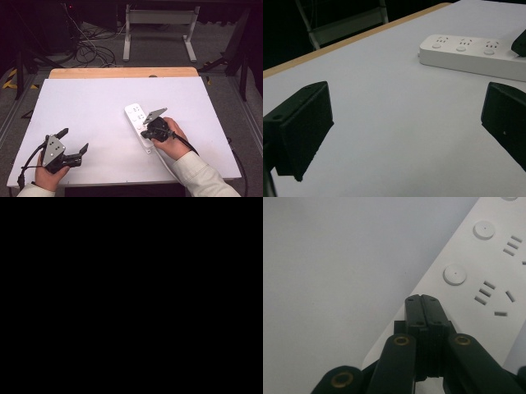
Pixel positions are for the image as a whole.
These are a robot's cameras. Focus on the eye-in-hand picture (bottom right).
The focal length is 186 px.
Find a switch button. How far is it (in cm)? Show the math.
Pixel: (454, 275)
Edge pixels: (443, 275), (466, 275)
Size in the image = 466 − 443 = 23 px
Real size ≈ 1.4 cm
Distance = focal length × real size ÷ size in the image = 186 × 1.4 ÷ 23 = 11.3 cm
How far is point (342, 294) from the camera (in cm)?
15.2
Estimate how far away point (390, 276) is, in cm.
15.7
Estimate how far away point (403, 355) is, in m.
0.062
